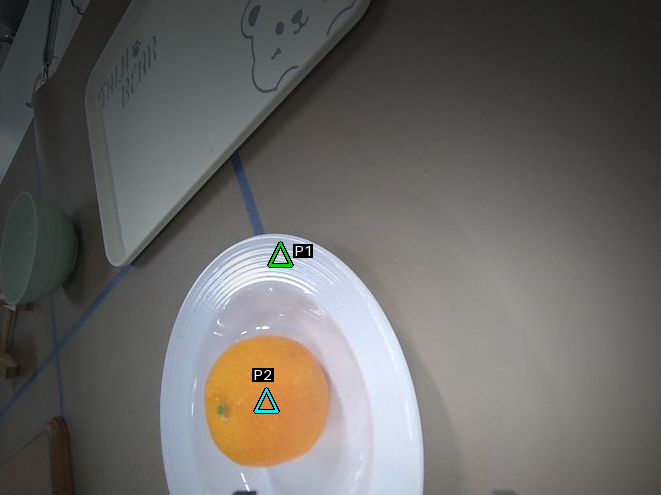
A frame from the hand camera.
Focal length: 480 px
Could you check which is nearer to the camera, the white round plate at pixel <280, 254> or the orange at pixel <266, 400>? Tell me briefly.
the orange
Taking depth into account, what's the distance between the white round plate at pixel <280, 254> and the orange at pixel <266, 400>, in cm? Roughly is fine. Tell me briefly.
I get 8 centimetres.
